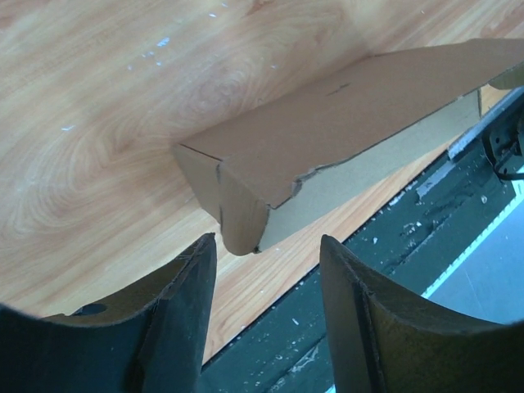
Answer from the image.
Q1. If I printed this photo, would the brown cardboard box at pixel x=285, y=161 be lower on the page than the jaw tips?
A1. no

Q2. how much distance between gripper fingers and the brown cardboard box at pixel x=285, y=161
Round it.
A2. 3 centimetres

